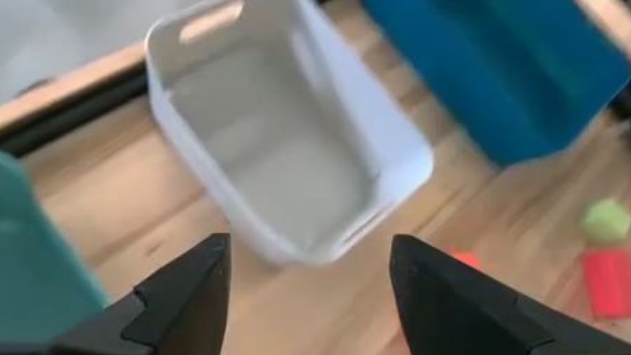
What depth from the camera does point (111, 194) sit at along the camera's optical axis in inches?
12.59

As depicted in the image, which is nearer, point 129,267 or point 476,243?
point 129,267

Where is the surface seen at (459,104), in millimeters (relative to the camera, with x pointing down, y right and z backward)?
(-72, 140, -459)

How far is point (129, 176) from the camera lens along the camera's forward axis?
330mm

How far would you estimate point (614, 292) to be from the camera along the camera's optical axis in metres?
0.437

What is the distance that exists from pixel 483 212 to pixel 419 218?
71 mm

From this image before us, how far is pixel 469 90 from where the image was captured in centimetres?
44.2

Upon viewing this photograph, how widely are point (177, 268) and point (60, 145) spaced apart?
288 millimetres

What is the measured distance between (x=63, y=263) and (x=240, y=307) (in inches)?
4.89

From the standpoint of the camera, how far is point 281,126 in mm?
391

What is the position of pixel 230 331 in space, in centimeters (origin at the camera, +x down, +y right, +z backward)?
(10.9, -6.1, -31.7)

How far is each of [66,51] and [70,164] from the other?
3.593ft

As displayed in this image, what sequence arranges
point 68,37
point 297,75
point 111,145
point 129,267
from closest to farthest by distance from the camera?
point 129,267, point 111,145, point 297,75, point 68,37

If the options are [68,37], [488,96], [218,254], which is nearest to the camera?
[218,254]

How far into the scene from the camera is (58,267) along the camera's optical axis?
11.25 inches

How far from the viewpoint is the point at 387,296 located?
14.67 inches

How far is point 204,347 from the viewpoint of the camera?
3.10 inches

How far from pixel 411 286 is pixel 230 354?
251 mm

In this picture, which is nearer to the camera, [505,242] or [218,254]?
[218,254]

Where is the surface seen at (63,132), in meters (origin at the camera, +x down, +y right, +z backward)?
(-0.033, -0.185, -0.317)

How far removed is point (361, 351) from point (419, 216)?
0.132 metres

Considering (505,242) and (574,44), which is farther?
(574,44)

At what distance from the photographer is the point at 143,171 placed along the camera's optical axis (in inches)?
13.16
